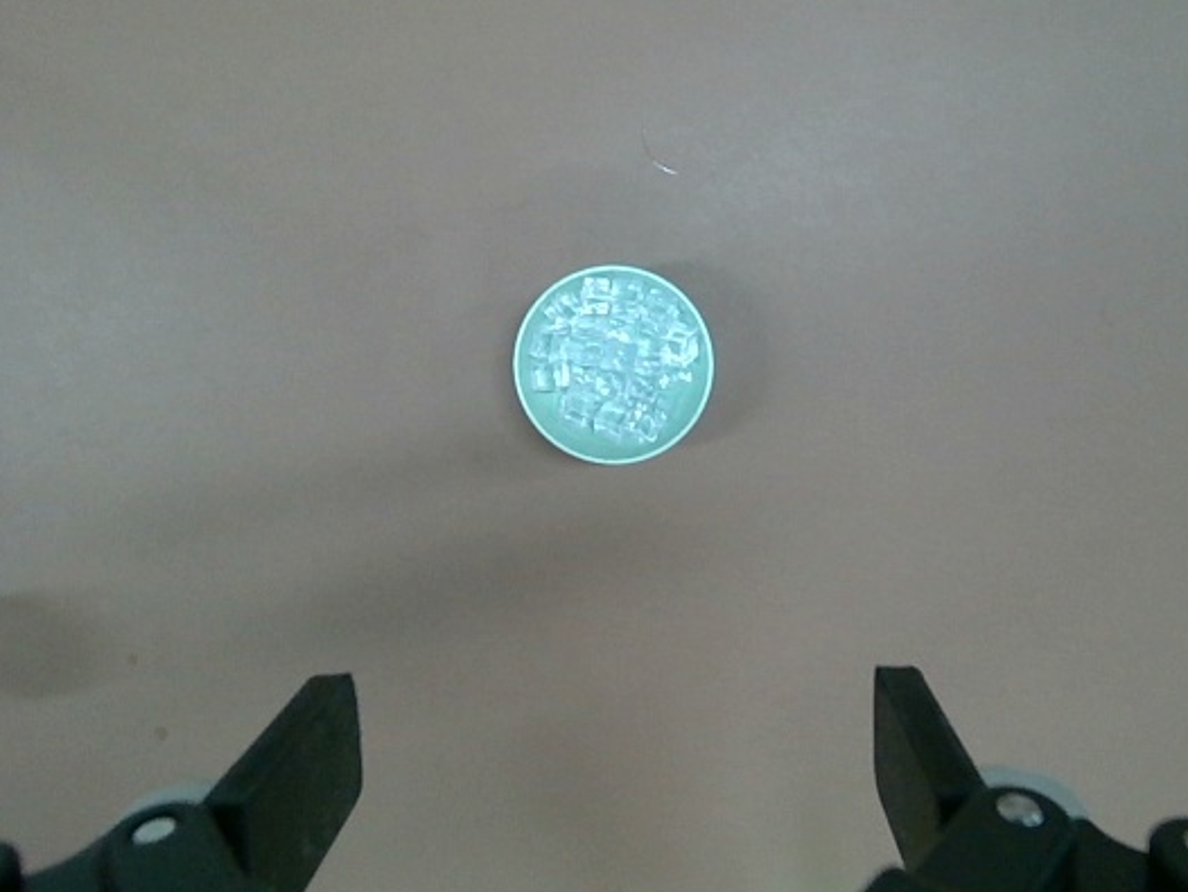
Q: the pale green bowl how wide
A. 6.6 centimetres B. 3.2 centimetres C. 27.3 centimetres D. 13.4 centimetres
A: D.
Q: How far away from the viewer does the pale green bowl sit?
A. 91.0 centimetres B. 138.6 centimetres C. 59.8 centimetres
A: C.
